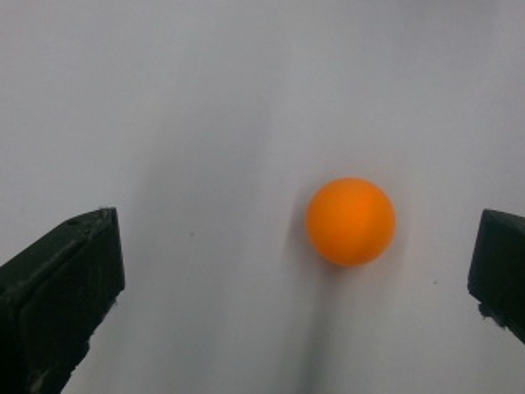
Check whether the orange ball at [350, 224] measures more than 20 millimetres from side to side. Answer: Yes.
